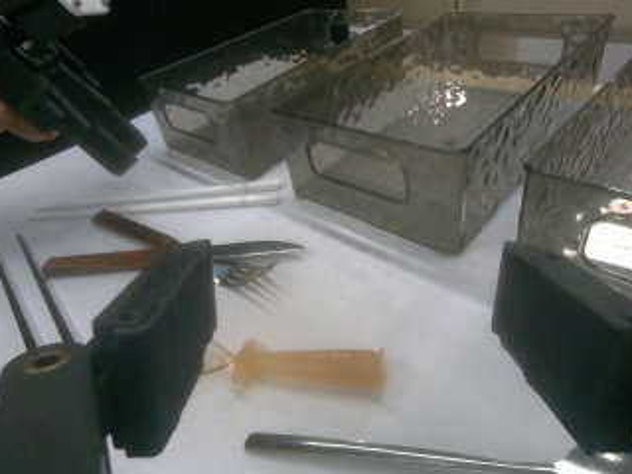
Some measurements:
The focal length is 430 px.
Operator: Is the metal spoon at (411,455) nearer the camera than the amber plastic spoon at (309,366), or is it the reverse?
[1] the metal spoon
[2] the amber plastic spoon
Robot: 1
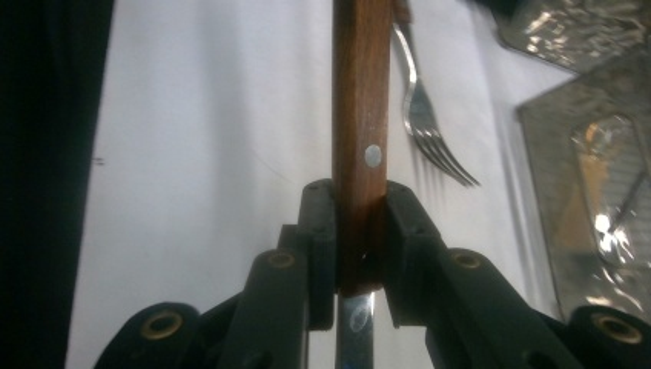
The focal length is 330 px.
Operator: Is the spot at pixel (54,120) nearer the camera than the brown wooden handle at (361,116), or is it the reverse?
[1] the spot at pixel (54,120)
[2] the brown wooden handle at (361,116)
Robot: 2
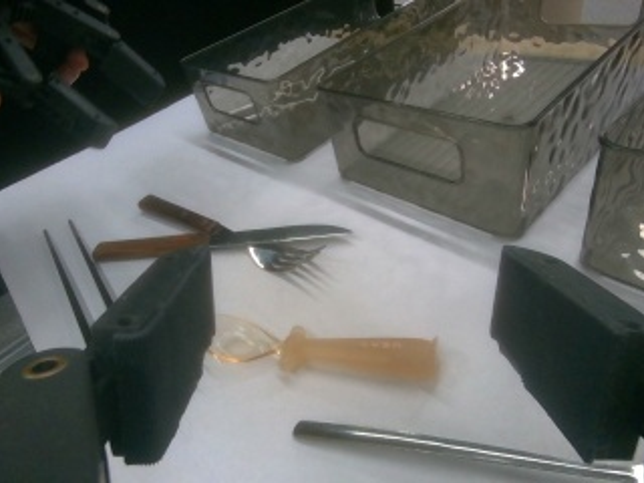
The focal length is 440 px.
Operator: Is the amber spoon at (331,353) nearer the camera than the spot at pixel (506,65), or is it the reverse?
[1] the amber spoon at (331,353)
[2] the spot at pixel (506,65)
Robot: 1
